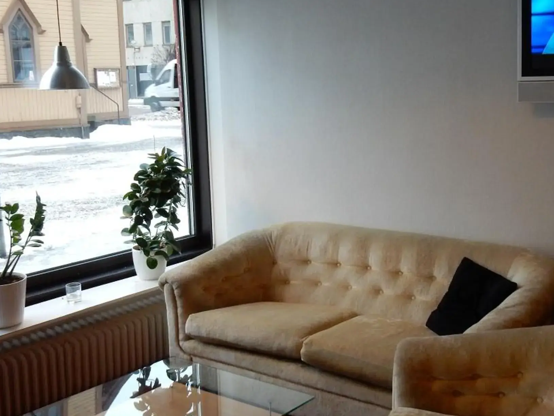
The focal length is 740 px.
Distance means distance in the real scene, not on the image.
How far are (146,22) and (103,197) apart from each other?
3.65 ft

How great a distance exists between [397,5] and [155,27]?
1.63 meters

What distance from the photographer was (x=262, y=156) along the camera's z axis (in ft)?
15.3

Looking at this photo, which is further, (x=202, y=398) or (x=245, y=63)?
(x=245, y=63)

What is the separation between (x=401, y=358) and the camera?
103 inches

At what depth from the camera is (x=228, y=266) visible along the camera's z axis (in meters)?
4.02

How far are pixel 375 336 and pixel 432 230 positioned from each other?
2.87ft

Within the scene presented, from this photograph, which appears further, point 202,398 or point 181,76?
point 181,76

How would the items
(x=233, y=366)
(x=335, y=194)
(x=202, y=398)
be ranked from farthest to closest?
(x=335, y=194), (x=233, y=366), (x=202, y=398)

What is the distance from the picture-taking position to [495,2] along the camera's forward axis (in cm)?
353

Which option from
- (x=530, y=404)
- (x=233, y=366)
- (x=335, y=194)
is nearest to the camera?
(x=530, y=404)

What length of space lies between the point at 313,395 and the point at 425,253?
0.92 m

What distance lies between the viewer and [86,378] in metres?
4.05

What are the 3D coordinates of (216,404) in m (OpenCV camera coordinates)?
(-0.23, 0.77, 2.97)

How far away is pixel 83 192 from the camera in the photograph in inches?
176

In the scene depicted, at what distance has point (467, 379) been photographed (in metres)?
2.56

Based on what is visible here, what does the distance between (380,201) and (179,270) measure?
1.17 m

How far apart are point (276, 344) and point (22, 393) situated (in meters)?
1.30

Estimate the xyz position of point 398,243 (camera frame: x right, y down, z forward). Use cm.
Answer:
(64, 19, 382)

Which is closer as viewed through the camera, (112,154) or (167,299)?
(167,299)

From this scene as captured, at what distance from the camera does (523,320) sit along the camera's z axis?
294 cm

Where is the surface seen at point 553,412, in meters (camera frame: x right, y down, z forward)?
(0.92, 0.68, 2.38)

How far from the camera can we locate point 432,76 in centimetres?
382
